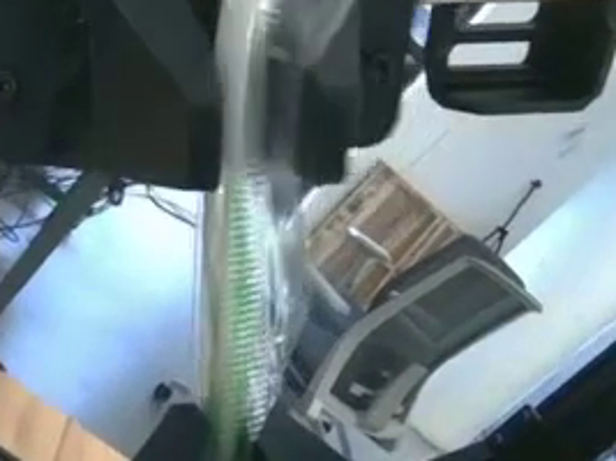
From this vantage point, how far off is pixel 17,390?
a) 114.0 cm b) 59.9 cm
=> b) 59.9 cm
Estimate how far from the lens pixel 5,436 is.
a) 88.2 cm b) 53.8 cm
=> b) 53.8 cm
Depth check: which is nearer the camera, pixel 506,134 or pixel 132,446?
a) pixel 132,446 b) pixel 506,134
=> a) pixel 132,446
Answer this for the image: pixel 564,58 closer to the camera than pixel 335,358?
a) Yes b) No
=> a) Yes
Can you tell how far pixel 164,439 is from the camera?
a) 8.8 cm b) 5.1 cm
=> a) 8.8 cm
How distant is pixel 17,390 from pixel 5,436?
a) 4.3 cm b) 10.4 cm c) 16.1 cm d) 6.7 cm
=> d) 6.7 cm
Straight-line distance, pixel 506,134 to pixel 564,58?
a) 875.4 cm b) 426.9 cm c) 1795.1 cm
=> b) 426.9 cm
